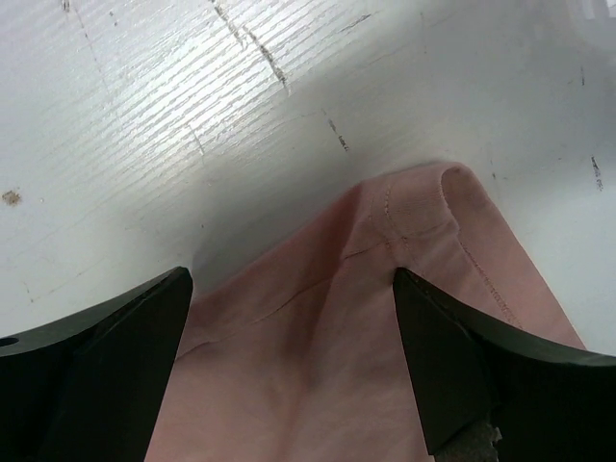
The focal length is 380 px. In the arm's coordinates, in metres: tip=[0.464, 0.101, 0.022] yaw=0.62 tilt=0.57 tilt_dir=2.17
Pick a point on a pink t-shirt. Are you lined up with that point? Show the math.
Pink t-shirt: at (318, 385)
Going straight down, the gripper lands at: (292, 271)
Error right in the picture ≈ 0.012 m
Error up in the picture ≈ -0.059 m
Picture right, in the arm's axes = (cos(yaw), sin(yaw)) = (cos(0.62), sin(0.62)) = (0.814, 0.581)
Picture up, in the arm's axes = (-sin(yaw), cos(yaw)) = (-0.581, 0.814)
Move = error right × picture right + error up × picture up = 0.012 × (0.814, 0.581) + (-0.059) × (-0.581, 0.814) = (0.044, -0.041) m
Target = tip + move = (0.464, 0.101) + (0.044, -0.041) = (0.508, 0.060) m
Distance to move = √(0.044² + (-0.041)²) = 0.060 m
Lined up (within 0.02 m)? 0.060 ≥ 0.02, so no
